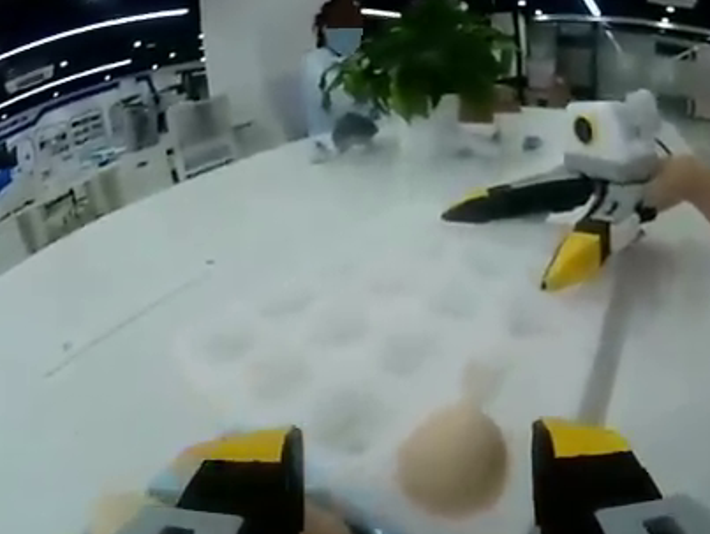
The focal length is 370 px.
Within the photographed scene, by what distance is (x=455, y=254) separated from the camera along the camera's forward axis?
28.8 centimetres

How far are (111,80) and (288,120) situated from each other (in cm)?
407.6

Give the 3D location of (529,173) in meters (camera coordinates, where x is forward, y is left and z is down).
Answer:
(0.551, -0.284, -0.154)

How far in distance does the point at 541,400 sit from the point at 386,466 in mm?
77

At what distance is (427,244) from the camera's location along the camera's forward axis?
12.32 inches

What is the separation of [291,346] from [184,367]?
0.107m

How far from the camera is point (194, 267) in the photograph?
41.8 centimetres

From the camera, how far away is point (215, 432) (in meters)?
0.200

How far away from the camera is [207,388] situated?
0.196m

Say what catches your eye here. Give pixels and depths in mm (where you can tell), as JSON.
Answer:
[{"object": "egg tray", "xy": [360, 335], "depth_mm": 220}, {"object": "table", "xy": [43, 353]}]

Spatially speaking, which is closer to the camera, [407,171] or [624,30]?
[407,171]

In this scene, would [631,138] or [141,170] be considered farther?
[141,170]

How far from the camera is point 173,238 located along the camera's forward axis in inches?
20.75

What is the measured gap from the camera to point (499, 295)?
9.11 inches

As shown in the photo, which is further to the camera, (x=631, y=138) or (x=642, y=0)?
(x=642, y=0)

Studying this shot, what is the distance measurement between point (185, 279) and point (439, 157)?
1.753ft

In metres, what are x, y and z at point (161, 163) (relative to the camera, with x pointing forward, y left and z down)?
(2.294, 1.380, -0.699)

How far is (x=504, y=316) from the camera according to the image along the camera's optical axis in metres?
0.211
